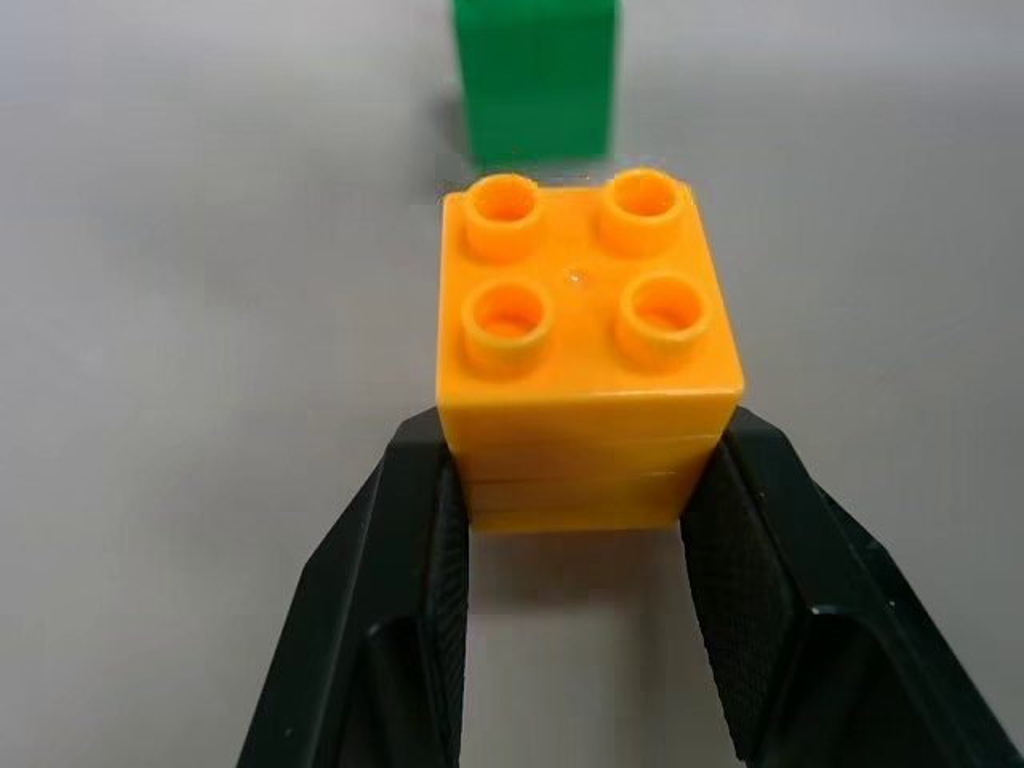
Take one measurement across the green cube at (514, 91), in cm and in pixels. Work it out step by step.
True span ≈ 3.1 cm
Edge pixels: (461, 91), (613, 91)
Span in the image = 613 - 461 = 152 px
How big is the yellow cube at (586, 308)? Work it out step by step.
True span ≈ 4.9 cm
Edge pixels: (581, 185), (596, 529)
Span in the image = √((596 - 581)² + (529 - 185)²) = 344 px
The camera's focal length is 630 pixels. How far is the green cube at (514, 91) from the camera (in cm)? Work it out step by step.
Depth = focal length × true span / span in the image = 630 × 3.1 / 152 = 12.8 cm
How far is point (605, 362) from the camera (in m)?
0.07
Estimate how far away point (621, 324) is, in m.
0.07
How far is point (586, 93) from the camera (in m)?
0.13
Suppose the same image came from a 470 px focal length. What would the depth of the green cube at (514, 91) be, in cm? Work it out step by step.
Depth = focal length × true span / span in the image = 470 × 3.1 / 152 = 9.6 cm
